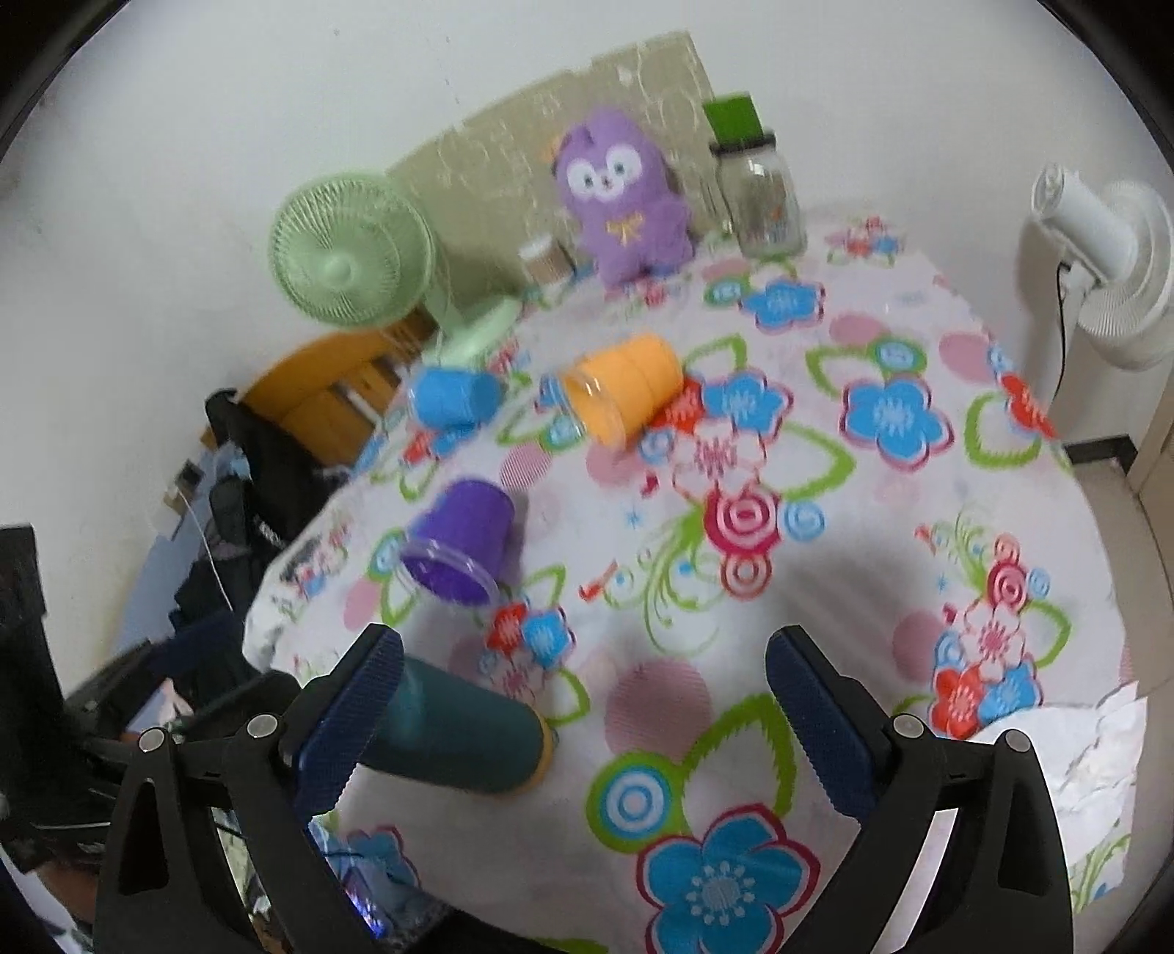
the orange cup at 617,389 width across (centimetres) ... 5.9
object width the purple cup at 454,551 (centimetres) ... 6.6
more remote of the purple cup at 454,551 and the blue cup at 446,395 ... blue cup
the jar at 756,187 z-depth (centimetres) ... 34.7
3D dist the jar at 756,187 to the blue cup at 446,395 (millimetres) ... 380
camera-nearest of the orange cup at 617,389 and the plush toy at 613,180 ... orange cup
